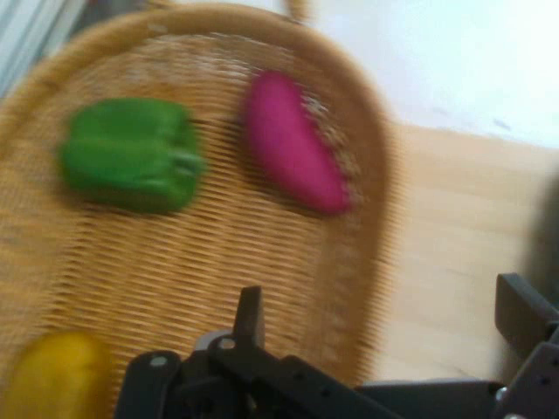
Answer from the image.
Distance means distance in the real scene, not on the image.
- range the point at column 477, row 177 to the point at column 184, row 94: 21.4 cm.
- spatial distance the point at column 464, row 203 to the point at column 545, row 236: 5.3 cm.
- the point at column 206, row 264 to the point at column 279, row 182 straight line: 7.4 cm.
- the point at column 545, row 236 range from camera: 34.3 cm.
- the point at column 184, row 94 observed depth: 38.6 cm.
- measured depth of the point at column 206, row 264: 35.0 cm.
- the point at column 477, row 177 range from camera: 35.9 cm.
